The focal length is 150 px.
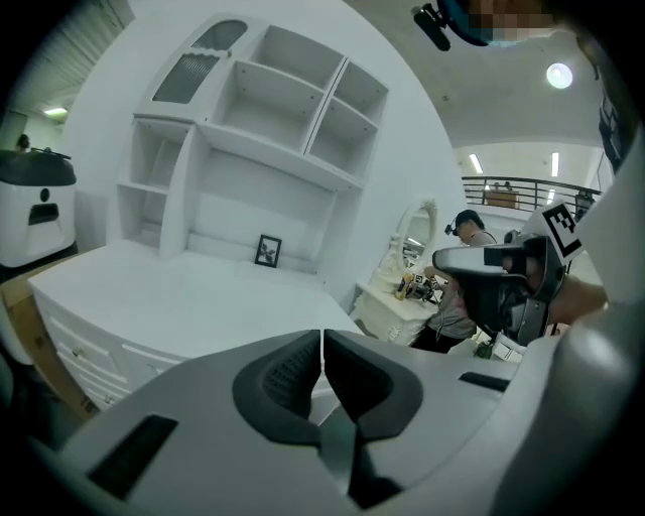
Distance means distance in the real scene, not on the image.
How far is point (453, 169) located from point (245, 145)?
2092 mm

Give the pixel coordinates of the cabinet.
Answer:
(170, 293)

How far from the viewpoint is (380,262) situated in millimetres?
1187

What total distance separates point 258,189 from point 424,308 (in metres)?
1.35

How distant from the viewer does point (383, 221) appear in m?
1.08

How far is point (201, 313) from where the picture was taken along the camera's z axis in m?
0.32

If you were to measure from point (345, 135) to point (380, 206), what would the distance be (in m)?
0.53

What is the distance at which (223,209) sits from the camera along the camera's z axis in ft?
2.21

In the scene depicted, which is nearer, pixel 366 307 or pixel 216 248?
pixel 216 248

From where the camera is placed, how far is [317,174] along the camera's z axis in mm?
666

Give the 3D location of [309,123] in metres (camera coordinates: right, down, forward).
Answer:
(-0.053, -0.561, 0.524)

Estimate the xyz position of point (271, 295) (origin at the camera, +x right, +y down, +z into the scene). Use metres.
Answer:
(-0.190, 0.148, 0.547)

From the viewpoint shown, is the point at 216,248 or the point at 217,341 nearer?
the point at 217,341

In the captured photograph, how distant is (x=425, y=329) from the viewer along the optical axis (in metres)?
0.88

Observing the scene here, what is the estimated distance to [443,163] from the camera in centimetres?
122.0

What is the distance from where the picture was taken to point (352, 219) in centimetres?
70.0

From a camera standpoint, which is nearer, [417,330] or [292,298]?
[292,298]

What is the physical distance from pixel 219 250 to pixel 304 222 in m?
0.49
